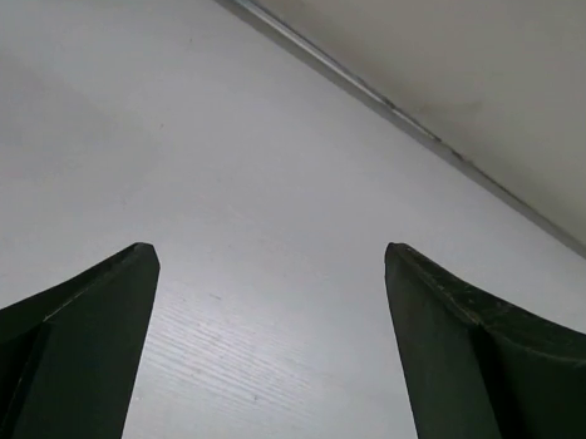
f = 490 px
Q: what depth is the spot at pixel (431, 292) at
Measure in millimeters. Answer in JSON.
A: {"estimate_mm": 104}
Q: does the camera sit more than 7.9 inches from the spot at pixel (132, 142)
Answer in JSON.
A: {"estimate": true}
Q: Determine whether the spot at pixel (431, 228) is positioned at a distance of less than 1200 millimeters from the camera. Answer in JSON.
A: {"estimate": true}
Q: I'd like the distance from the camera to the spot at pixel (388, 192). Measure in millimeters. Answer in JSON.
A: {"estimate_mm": 523}
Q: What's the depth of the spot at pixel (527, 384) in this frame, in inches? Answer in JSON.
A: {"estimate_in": 2.5}
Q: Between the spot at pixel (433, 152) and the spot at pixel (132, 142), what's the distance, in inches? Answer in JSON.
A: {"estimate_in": 14.7}
